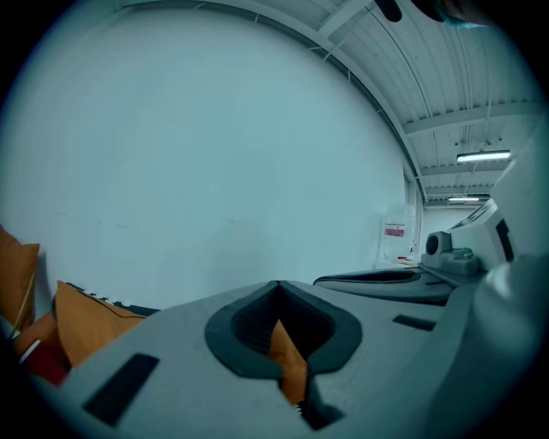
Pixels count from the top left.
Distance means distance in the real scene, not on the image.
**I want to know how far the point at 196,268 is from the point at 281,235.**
36.7 cm

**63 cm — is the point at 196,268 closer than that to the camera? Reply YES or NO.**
YES

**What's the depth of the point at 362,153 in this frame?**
90.5 cm

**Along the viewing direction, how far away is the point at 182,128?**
37.0 cm

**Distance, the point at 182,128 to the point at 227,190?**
31.3 cm

